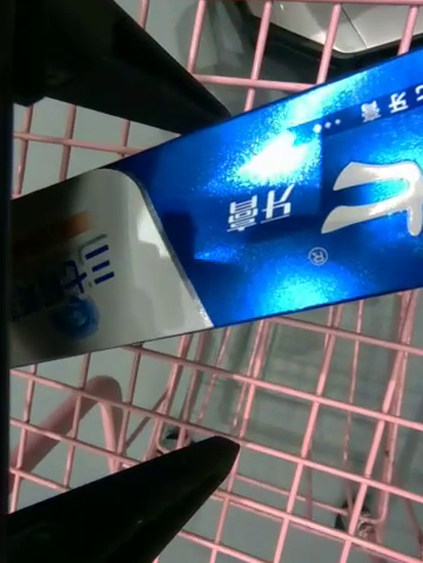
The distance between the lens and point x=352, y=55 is 0.456 m.
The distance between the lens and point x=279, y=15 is 0.477 m.
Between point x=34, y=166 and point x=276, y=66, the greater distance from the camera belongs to point x=34, y=166.
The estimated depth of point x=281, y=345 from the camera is 0.752 m.
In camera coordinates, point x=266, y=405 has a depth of 0.761 m.
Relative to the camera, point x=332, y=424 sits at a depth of 0.727 m.
